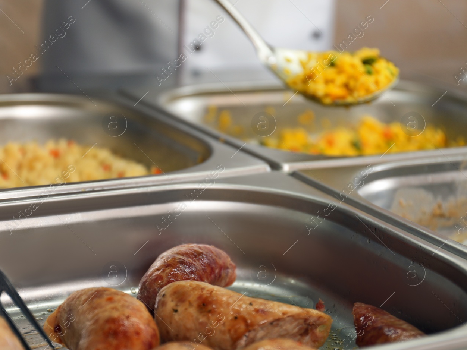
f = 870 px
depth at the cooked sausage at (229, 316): 49.5 centimetres.
